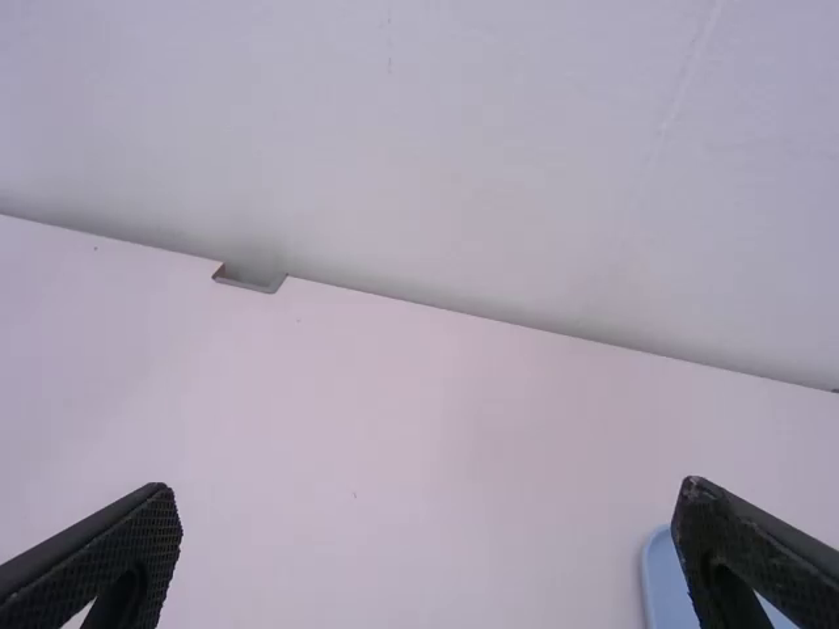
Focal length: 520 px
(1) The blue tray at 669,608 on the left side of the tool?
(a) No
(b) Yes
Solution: a
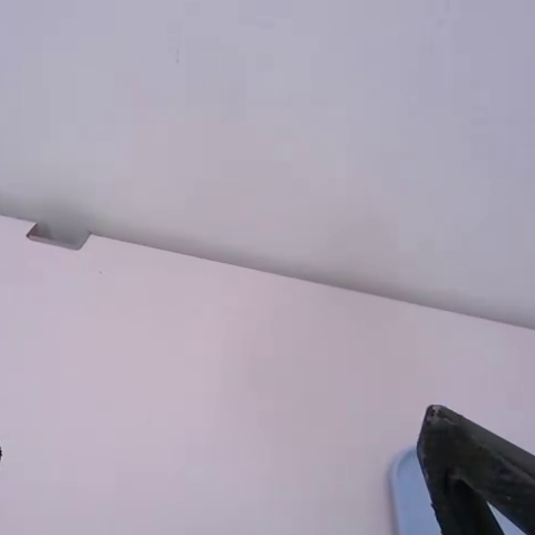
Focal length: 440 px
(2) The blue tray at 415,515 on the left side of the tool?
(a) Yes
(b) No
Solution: b
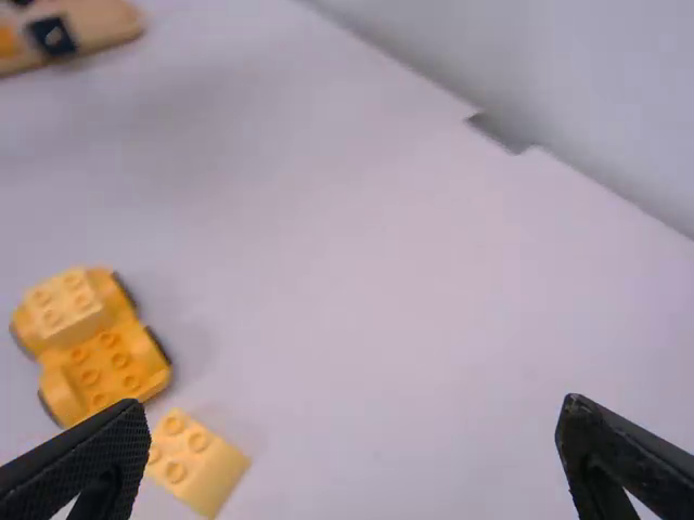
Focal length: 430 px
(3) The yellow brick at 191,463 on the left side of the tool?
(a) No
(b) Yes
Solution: b
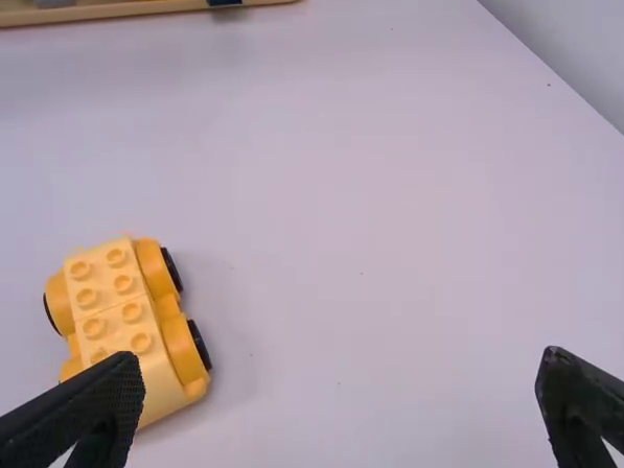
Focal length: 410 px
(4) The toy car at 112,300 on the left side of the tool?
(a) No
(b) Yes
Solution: b
